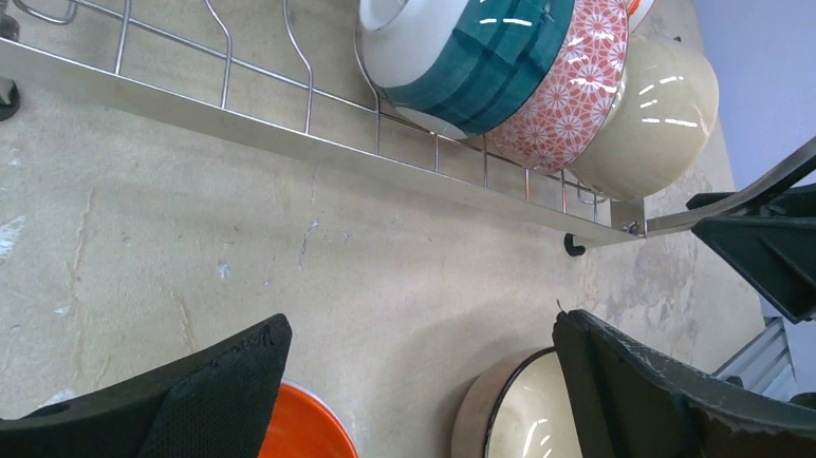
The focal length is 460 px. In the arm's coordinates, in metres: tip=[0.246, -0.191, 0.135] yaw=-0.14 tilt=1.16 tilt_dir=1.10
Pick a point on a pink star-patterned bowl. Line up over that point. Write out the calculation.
Pink star-patterned bowl: pixel (566, 87)
Spot straight below the gripper: (297, 329)
Offset right in the picture ≈ 0.088 m
Offset up in the picture ≈ 0.122 m
Picture right, in the arm's axes = (cos(yaw), sin(yaw)) = (cos(-0.14), sin(-0.14)) = (0.990, -0.140)
Picture up, in the arm's axes = (-sin(yaw), cos(yaw)) = (0.140, 0.990)
Move = offset right × picture right + offset up × picture up = 0.088 × (0.990, -0.140) + 0.122 × (0.140, 0.990) = (0.104, 0.108) m
New position = tip + move = (0.246, -0.191) + (0.104, 0.108) = (0.350, -0.083) m
Length of the move = √(0.104² + 0.108²) = 0.150 m
Already lined up (within 0.02 m)? 0.150 ≥ 0.02, so no
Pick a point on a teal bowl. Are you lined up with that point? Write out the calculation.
Teal bowl: pixel (497, 50)
Spot straight below the gripper: (297, 329)
Offset right in the picture ≈ 0.038 m
Offset up in the picture ≈ 0.120 m
Picture right, in the arm's axes = (cos(yaw), sin(yaw)) = (cos(-0.14), sin(-0.14)) = (0.990, -0.140)
Picture up, in the arm's axes = (-sin(yaw), cos(yaw)) = (0.140, 0.990)
Move = offset right × picture right + offset up × picture up = 0.038 × (0.990, -0.140) + 0.120 × (0.140, 0.990) = (0.054, 0.113) m
New position = tip + move = (0.246, -0.191) + (0.054, 0.113) = (0.300, -0.078) m
Length of the move = √(0.054² + 0.113²) = 0.125 m
Lined up (within 0.02 m)? 0.125 ≥ 0.02, so no
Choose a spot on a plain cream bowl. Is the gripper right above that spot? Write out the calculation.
Plain cream bowl: pixel (650, 113)
Spot straight below the gripper: (297, 329)
Offset right in the picture ≈ 0.158 m
Offset up in the picture ≈ 0.128 m
Picture right, in the arm's axes = (cos(yaw), sin(yaw)) = (cos(-0.14), sin(-0.14)) = (0.990, -0.140)
Picture up, in the arm's axes = (-sin(yaw), cos(yaw)) = (0.140, 0.990)
Move = offset right × picture right + offset up × picture up = 0.158 × (0.990, -0.140) + 0.128 × (0.140, 0.990) = (0.174, 0.105) m
New position = tip + move = (0.246, -0.191) + (0.174, 0.105) = (0.420, -0.086) m
Length of the move = √(0.174² + 0.105²) = 0.203 m
Lined up (within 0.02 m)? 0.203 ≥ 0.02, so no
